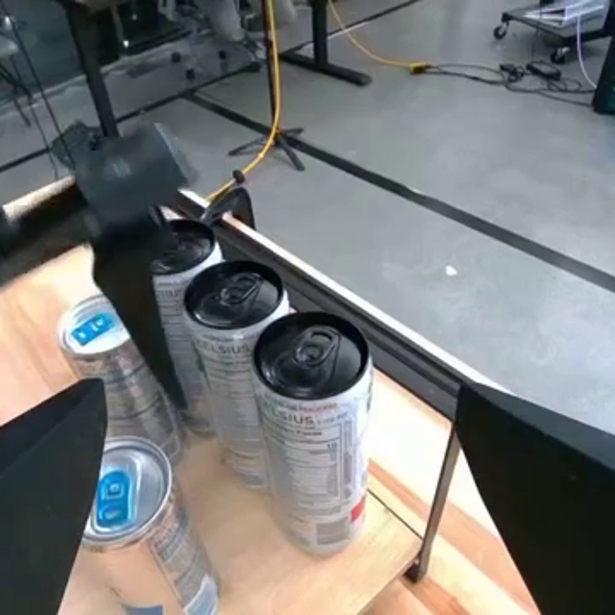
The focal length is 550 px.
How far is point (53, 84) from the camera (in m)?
3.366
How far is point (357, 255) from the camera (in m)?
1.973
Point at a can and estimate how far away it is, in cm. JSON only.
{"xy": [142, 544], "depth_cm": 23.7}
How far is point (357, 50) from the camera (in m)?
3.499
